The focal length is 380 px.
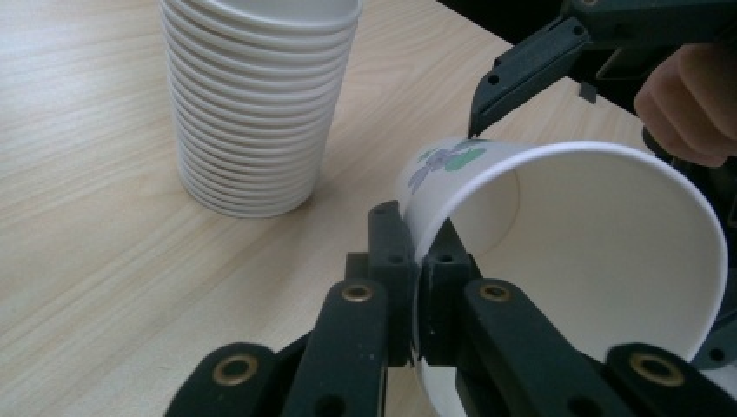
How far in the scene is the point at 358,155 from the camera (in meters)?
0.24

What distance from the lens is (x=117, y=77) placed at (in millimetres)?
226

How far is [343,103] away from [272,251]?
0.14 meters

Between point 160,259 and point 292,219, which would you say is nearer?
point 160,259

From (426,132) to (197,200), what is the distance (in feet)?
0.56

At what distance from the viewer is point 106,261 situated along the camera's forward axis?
0.15 metres

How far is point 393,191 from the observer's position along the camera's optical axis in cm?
23.2

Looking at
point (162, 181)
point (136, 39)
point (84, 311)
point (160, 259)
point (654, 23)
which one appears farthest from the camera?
point (136, 39)

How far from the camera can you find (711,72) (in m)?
0.13

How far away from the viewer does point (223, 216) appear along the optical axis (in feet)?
0.61

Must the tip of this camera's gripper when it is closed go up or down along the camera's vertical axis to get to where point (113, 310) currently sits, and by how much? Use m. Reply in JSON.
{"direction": "down", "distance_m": 0.031}

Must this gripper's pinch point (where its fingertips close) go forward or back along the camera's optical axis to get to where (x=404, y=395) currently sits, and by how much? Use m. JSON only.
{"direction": "forward", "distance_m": 0.042}

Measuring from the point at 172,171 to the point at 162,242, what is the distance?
4.4 centimetres

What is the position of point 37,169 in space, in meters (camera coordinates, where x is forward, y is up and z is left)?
(0.172, 0.018, 0.152)

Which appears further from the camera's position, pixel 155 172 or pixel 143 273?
pixel 155 172

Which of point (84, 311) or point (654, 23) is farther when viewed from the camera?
point (84, 311)

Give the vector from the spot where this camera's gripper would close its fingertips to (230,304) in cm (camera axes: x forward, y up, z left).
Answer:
(4.5, -3.3, 6.8)

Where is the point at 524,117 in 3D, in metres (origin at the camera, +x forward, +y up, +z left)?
(0.349, 0.085, -0.144)

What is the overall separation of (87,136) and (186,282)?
101mm

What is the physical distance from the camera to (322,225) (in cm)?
20.0

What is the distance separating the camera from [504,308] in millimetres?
62

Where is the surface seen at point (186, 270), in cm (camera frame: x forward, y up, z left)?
(16.2, -2.6, 7.9)

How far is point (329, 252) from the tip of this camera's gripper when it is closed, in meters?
0.08

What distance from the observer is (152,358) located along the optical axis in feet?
0.45

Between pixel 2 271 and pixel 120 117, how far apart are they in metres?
0.10

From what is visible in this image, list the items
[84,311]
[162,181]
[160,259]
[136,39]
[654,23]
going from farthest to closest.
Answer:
1. [136,39]
2. [162,181]
3. [160,259]
4. [84,311]
5. [654,23]

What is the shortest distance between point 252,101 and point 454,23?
0.40 m
